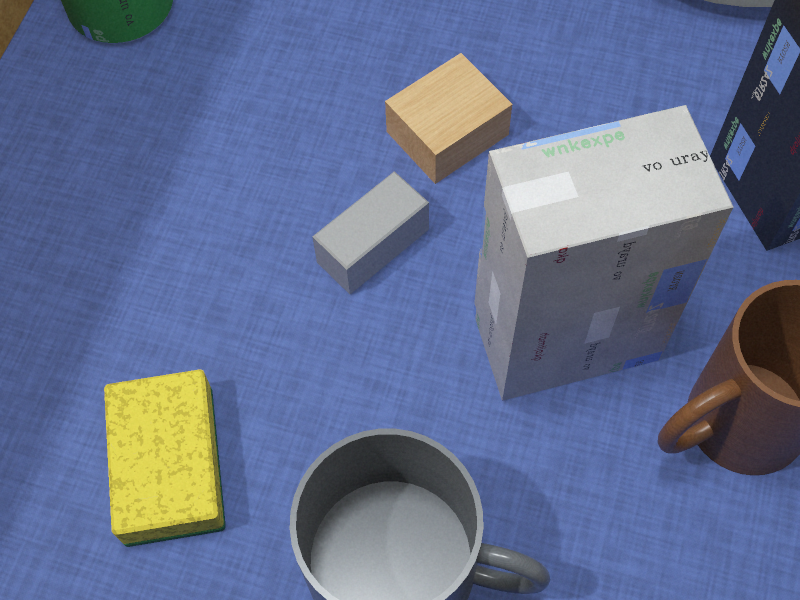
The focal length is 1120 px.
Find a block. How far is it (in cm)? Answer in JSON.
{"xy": [448, 117], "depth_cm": 69.1}
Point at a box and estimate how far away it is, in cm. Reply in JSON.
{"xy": [593, 248], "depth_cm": 49.6}
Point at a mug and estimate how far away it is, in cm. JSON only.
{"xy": [398, 525], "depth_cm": 60.7}
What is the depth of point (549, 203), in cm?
49.8
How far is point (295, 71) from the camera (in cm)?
74.9
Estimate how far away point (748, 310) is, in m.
0.566
